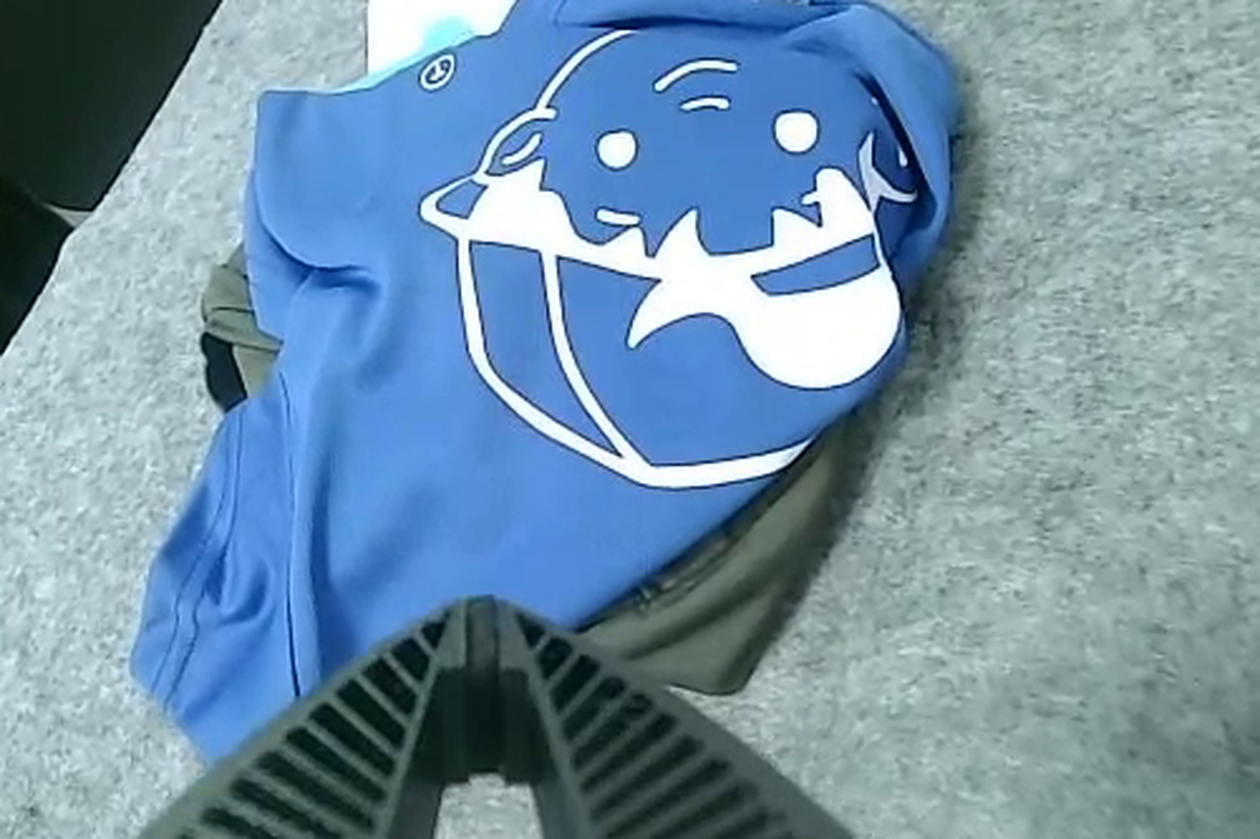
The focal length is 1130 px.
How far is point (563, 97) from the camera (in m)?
0.29
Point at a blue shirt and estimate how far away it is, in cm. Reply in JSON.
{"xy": [578, 268], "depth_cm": 26.6}
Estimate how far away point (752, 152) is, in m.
0.27
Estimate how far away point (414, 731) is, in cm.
10.7
